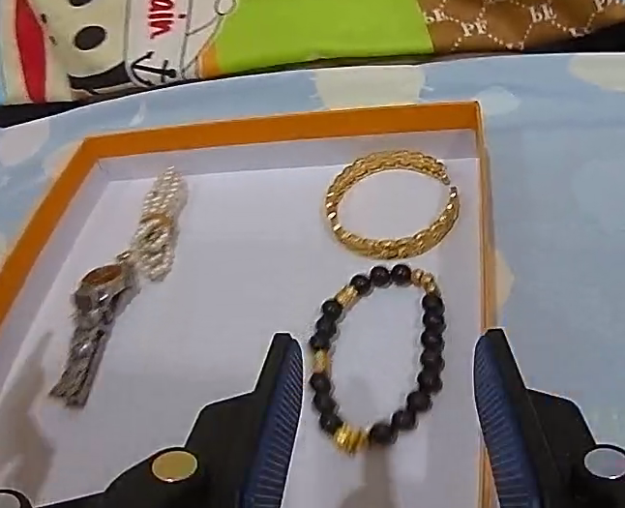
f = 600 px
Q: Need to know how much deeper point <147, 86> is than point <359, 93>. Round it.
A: 11 cm
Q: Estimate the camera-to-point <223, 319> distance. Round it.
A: 24 cm
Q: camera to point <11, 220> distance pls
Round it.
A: 32 cm
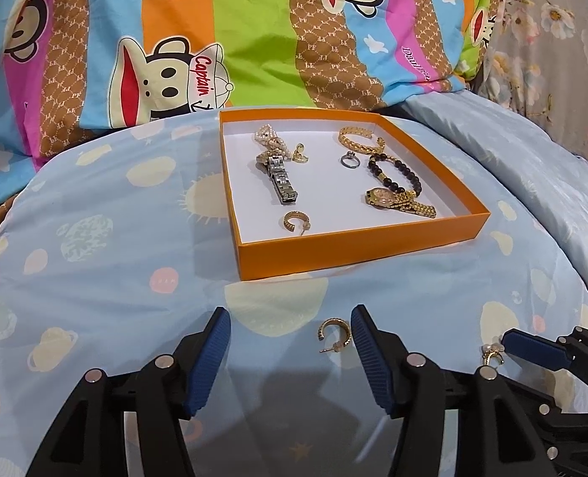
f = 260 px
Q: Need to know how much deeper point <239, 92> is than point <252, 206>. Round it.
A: 20 cm
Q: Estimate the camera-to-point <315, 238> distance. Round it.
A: 13 cm
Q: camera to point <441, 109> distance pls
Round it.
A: 40 cm
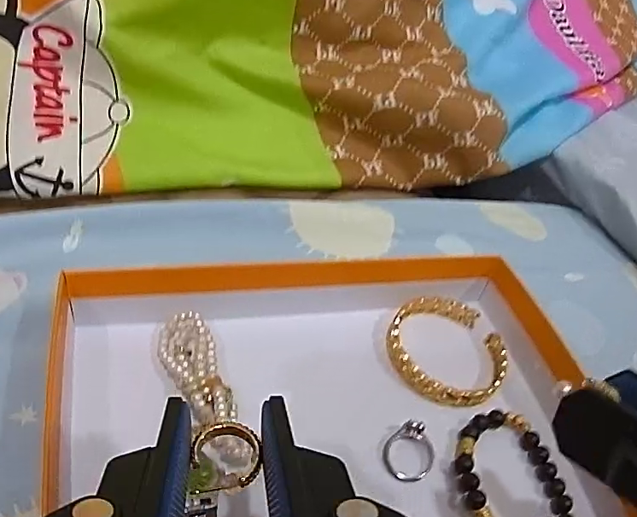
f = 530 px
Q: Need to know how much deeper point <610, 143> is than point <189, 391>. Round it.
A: 23 cm
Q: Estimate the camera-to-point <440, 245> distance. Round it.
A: 31 cm
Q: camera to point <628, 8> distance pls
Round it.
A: 55 cm
